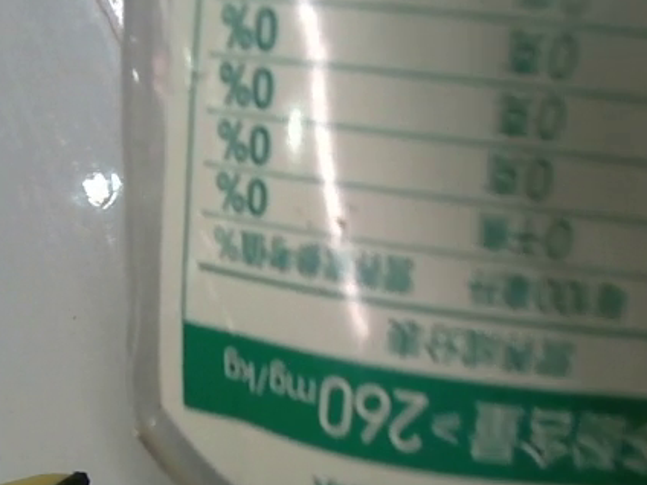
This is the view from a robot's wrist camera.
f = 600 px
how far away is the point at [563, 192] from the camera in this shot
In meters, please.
It's roughly 0.061 m from the lens.
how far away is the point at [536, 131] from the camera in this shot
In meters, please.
It's roughly 0.061 m from the lens.
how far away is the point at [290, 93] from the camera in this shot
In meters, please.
It's roughly 0.067 m from the lens.
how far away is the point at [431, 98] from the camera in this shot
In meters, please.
It's roughly 0.062 m from the lens.
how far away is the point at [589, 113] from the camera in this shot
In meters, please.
It's roughly 0.060 m from the lens.
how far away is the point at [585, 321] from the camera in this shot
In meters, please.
It's roughly 0.062 m from the lens.
